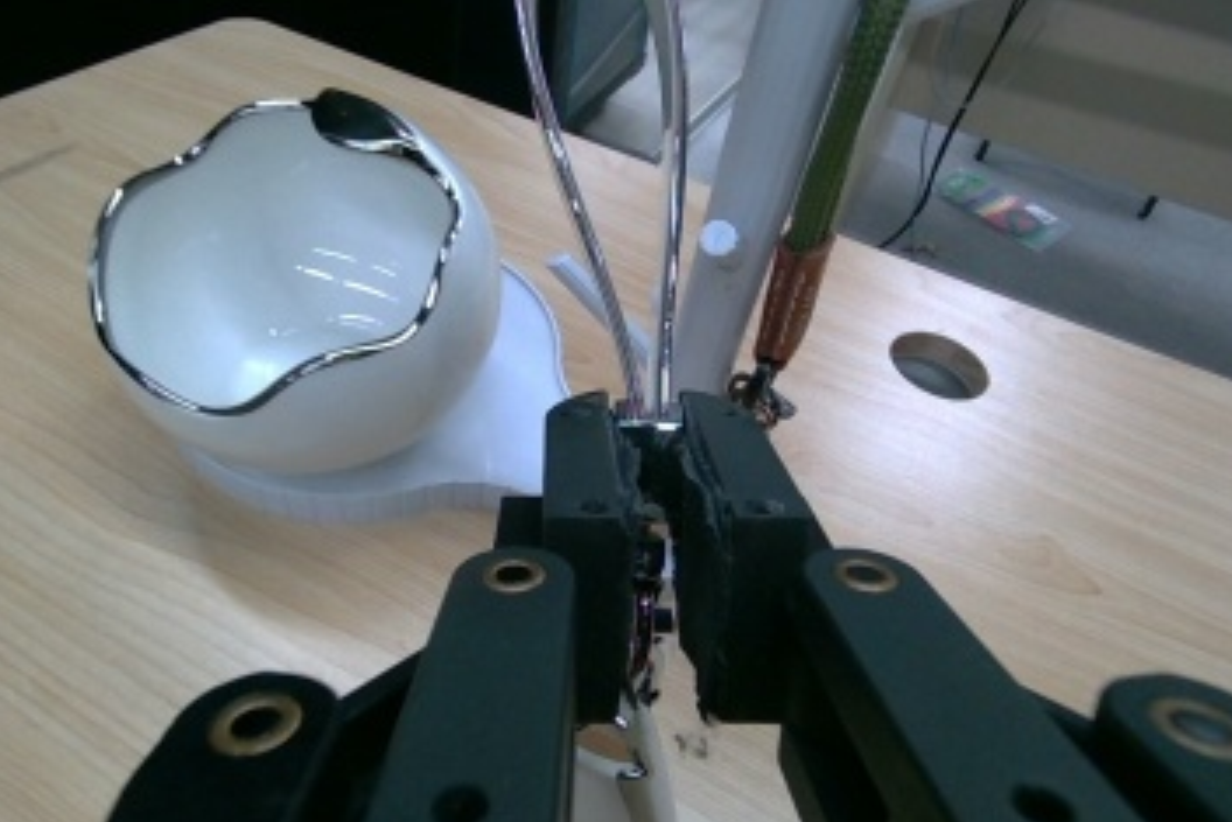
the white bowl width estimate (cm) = 12
